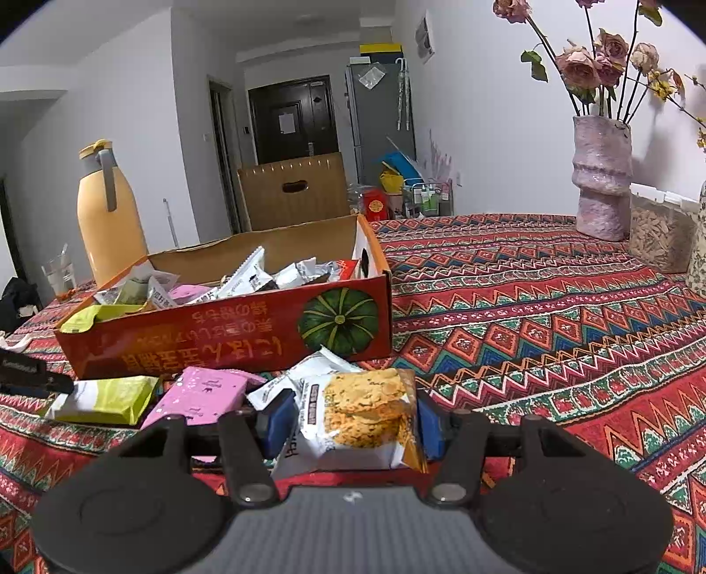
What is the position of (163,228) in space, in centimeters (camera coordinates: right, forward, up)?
(-172.3, 252.0, 80.5)

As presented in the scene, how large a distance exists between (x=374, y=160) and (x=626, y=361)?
9.710ft

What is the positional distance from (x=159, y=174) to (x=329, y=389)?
301.7 centimetres

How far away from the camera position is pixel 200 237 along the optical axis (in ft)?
8.68

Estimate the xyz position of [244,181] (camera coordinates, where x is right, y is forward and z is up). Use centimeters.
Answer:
(-39.8, 106.6, 49.5)

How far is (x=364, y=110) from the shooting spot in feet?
8.33

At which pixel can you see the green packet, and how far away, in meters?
(105, 400), 0.197 meters

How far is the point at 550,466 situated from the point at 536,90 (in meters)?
1.17

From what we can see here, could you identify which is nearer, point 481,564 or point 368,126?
point 481,564

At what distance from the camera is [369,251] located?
0.31 meters

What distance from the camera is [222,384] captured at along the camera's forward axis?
21.5 centimetres

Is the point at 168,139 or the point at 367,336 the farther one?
the point at 168,139

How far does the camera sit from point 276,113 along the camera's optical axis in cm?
395.8

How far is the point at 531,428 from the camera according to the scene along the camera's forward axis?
0.258 feet

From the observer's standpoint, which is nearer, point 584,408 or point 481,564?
point 481,564

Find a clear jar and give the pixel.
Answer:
(660, 233)

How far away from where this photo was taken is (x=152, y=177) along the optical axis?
7.499 ft

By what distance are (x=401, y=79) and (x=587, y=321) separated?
3052 mm

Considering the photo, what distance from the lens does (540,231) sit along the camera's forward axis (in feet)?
1.79

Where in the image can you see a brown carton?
[293, 194]

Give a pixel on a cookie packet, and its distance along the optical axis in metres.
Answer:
(365, 415), 0.117 metres
